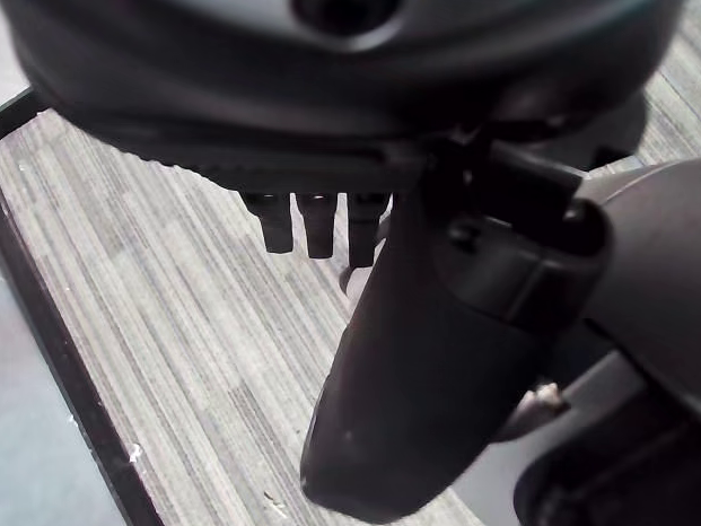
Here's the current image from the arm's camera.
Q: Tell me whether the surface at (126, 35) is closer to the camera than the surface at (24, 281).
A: yes
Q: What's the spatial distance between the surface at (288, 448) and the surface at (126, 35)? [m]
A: 0.658
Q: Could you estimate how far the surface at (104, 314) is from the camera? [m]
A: 0.651
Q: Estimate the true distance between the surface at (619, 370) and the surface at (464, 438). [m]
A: 0.037
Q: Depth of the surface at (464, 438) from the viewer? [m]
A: 0.061
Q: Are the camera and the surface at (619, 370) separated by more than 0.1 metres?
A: no
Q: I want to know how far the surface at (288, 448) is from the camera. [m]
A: 0.587
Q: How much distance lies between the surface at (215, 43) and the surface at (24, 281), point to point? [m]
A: 0.845
